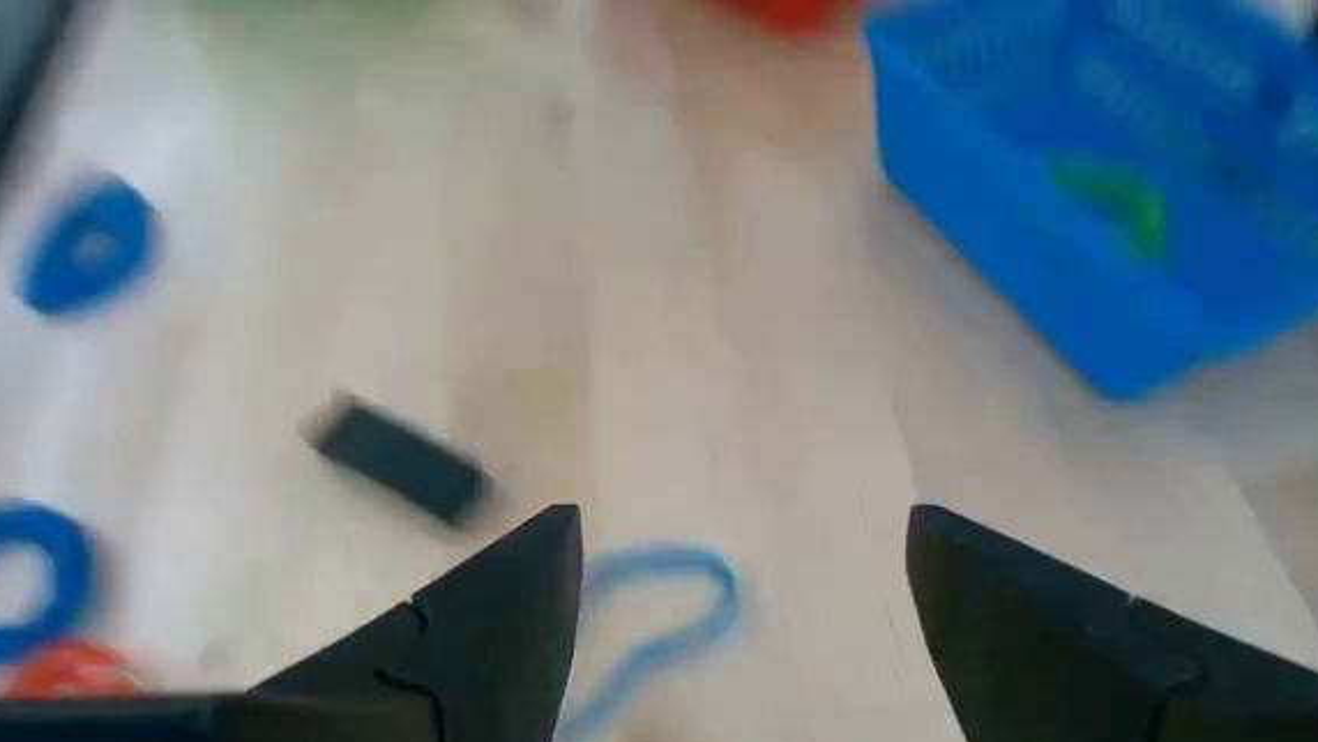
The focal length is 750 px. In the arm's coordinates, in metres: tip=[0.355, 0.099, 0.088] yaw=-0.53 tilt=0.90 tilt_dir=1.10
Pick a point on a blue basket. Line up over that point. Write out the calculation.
Blue basket: at (1164, 93)
Going straight down, the gripper lands at: (751, 679)
Error right in the picture ≈ 0.159 m
Error up in the picture ≈ 0.199 m
Picture right, in the arm's axes = (cos(yaw), sin(yaw)) = (cos(-0.53), sin(-0.53)) = (0.863, -0.506)
Picture up, in the arm's axes = (-sin(yaw), cos(yaw)) = (0.506, 0.863)
Move = error right * picture right + error up * picture up = 0.159 * (0.863, -0.506) + 0.199 * (0.506, 0.863) = (0.238, 0.091) m
Target = tip + move = (0.355, 0.099) + (0.238, 0.091) = (0.593, 0.190) m
Distance to move = sqrt(0.238^2 + 0.091^2) = 0.255 m
Lined up before the move (within 0.02 m)? 0.255 >= 0.02, so no
